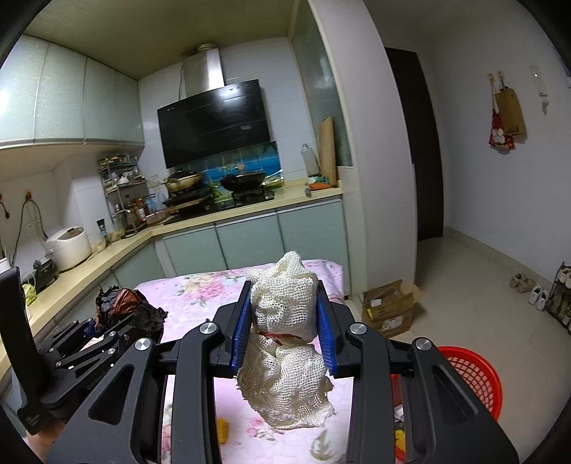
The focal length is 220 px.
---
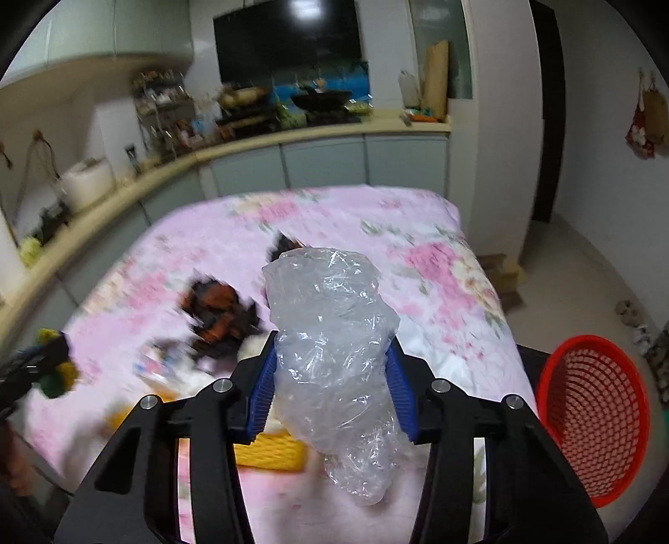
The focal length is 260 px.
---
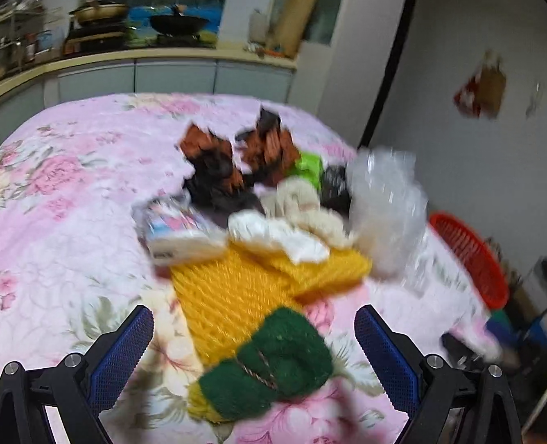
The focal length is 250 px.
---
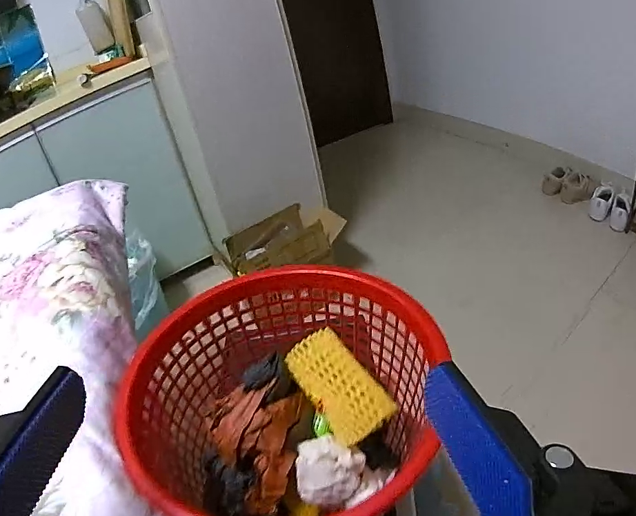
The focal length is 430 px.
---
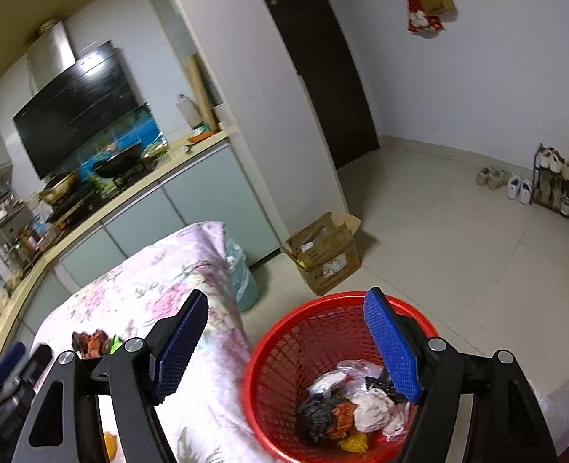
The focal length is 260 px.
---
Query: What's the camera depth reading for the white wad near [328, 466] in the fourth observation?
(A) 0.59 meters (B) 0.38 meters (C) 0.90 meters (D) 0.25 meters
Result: D
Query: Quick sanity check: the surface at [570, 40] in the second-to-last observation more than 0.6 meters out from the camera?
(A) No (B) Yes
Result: B
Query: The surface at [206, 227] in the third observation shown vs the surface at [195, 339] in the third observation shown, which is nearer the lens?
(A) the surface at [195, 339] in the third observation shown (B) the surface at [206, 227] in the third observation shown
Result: A
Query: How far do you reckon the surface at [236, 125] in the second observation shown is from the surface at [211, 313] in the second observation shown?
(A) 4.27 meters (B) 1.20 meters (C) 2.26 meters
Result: B
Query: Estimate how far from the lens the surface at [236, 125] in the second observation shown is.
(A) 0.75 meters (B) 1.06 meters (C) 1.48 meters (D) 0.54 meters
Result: B
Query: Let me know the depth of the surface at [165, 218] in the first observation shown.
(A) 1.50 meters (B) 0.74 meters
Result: A
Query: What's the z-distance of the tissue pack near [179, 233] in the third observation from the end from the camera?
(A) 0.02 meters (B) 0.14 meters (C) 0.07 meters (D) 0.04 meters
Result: B
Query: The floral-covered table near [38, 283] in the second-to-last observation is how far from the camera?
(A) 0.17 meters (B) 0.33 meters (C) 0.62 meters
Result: B
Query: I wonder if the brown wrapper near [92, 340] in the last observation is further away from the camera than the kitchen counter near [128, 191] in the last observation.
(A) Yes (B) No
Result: B
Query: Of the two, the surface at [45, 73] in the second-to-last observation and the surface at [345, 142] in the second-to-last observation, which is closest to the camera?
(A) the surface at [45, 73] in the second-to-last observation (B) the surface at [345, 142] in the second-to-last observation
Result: A
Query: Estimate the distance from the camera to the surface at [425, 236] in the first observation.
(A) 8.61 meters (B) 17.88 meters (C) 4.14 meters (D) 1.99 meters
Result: D
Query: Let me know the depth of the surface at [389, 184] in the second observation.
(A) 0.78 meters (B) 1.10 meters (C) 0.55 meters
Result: B
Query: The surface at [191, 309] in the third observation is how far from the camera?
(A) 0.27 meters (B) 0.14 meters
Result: B
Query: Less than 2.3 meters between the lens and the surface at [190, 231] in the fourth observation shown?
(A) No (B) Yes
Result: B
